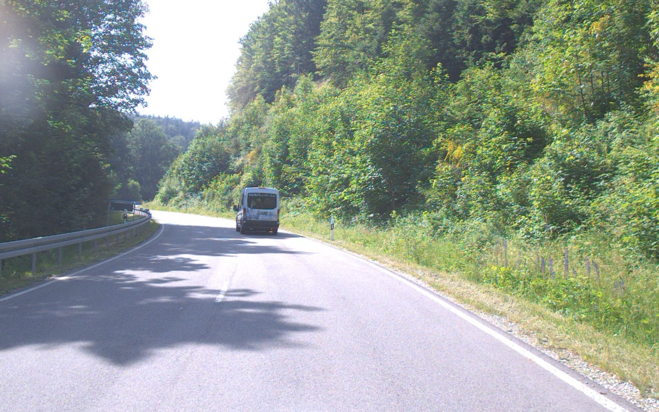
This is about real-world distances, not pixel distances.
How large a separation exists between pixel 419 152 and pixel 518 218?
1813 cm

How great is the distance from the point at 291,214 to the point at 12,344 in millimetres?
45821

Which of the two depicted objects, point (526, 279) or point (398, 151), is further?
point (398, 151)

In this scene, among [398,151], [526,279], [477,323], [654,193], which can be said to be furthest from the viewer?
[398,151]

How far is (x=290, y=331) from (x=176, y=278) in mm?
6307

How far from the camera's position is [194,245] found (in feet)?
81.5

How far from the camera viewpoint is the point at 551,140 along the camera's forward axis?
73.5ft

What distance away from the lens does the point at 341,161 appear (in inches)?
1537

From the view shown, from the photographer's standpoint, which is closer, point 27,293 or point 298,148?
point 27,293

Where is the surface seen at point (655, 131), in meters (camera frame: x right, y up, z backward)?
(8.54, 1.86, -16.63)

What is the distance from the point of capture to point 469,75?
121 feet

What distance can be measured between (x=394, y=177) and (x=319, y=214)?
1211 centimetres

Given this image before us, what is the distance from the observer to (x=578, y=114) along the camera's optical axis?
22479 millimetres

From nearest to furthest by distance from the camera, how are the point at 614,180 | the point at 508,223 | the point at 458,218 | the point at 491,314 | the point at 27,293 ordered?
the point at 491,314, the point at 27,293, the point at 614,180, the point at 508,223, the point at 458,218

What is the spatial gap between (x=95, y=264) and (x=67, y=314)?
821cm

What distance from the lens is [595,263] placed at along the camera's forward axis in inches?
462

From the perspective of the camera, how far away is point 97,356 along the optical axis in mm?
6467

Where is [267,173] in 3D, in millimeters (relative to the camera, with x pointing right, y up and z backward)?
(-7353, 3716, -74713)

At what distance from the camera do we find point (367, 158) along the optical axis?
34.6 meters

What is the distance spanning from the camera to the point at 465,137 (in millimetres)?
29006

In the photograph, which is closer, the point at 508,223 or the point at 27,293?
the point at 27,293

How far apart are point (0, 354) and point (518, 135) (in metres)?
20.5

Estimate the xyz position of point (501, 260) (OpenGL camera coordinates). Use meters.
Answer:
(4.17, -1.27, -15.34)
